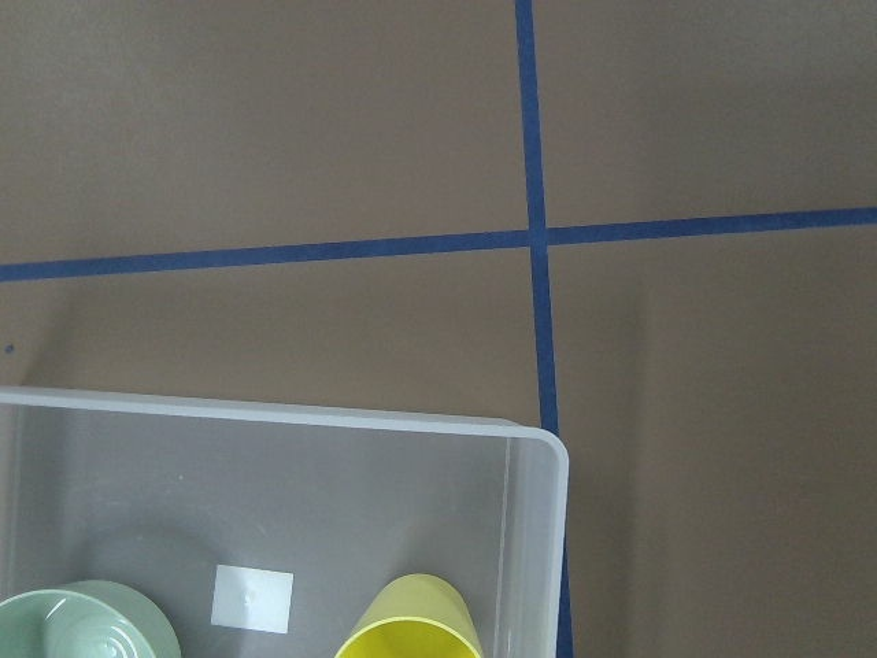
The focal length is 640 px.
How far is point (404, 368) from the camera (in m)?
0.369
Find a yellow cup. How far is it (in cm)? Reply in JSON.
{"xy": [418, 617], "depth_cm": 28.5}
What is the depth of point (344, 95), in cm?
37.2
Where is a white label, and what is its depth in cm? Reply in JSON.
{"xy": [251, 596], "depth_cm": 36.8}
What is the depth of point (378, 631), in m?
0.355
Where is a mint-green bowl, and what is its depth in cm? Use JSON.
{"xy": [89, 617], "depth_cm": 36.9}
